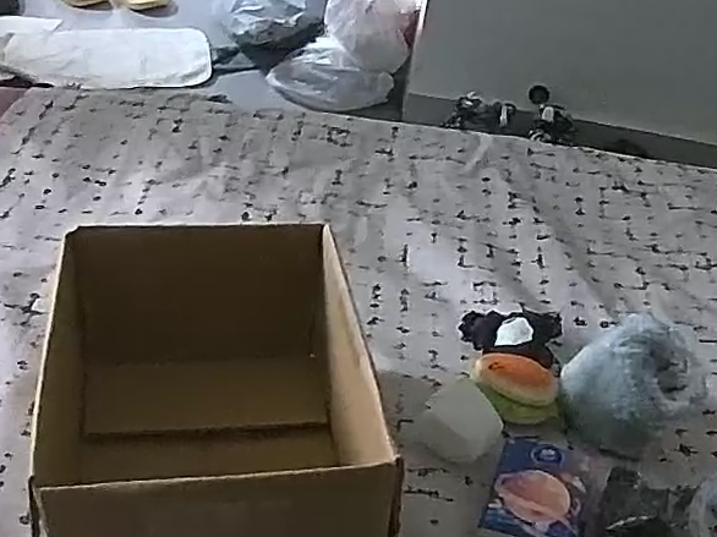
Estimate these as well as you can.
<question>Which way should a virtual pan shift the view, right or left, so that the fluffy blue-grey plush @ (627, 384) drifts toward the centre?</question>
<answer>Right</answer>
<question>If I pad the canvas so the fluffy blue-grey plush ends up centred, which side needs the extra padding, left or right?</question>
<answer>Right</answer>
